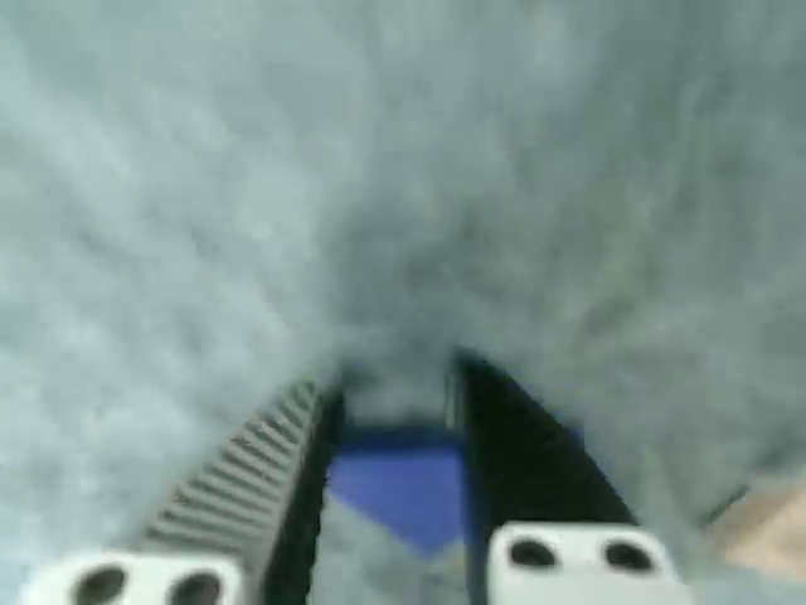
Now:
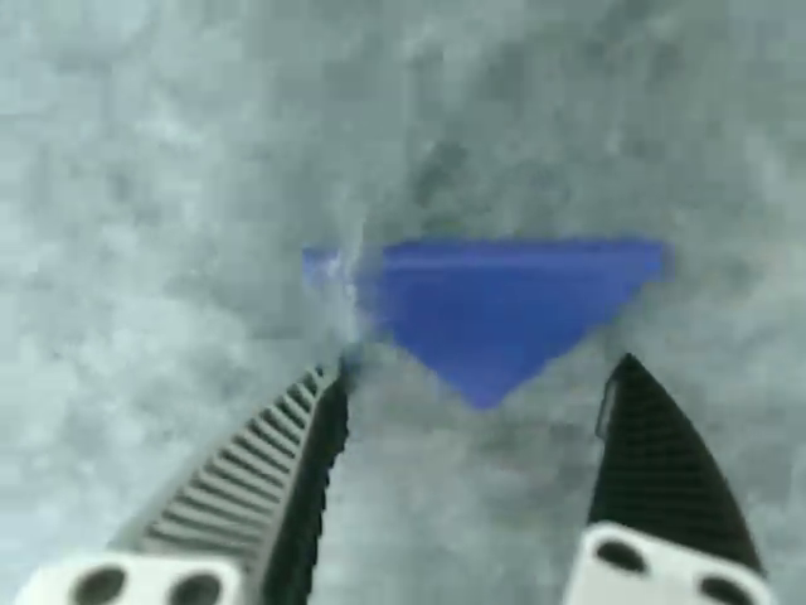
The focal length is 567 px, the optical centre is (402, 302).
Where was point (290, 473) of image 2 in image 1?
on the gripper
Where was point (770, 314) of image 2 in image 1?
hidden
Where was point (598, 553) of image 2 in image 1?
on the gripper
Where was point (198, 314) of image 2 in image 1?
[174, 421]
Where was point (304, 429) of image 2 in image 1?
on the gripper
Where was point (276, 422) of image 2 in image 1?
on the gripper
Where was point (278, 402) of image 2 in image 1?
on the gripper
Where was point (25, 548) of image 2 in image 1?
out of view
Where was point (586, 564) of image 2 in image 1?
on the gripper
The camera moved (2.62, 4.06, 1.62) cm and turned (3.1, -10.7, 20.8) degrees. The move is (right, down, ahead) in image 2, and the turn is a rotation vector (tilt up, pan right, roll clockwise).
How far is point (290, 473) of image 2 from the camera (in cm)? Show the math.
Same point in image 1: it moves with the camera, so can't triangulate
Estimated depth ≈ 9.0 cm
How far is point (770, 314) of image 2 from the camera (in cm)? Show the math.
Same point in image 1: hidden, so can't triangulate
Estimated depth ≈ 11.2 cm
